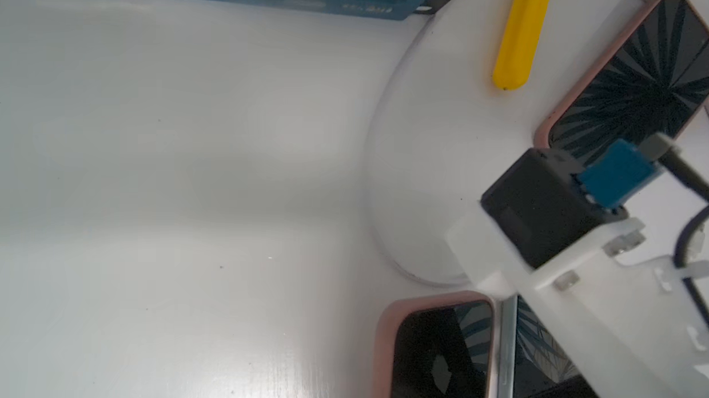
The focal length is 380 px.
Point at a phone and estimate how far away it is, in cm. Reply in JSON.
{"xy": [662, 68], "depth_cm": 25.8}
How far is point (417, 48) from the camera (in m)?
0.24
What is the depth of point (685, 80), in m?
0.26
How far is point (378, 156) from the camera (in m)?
0.23
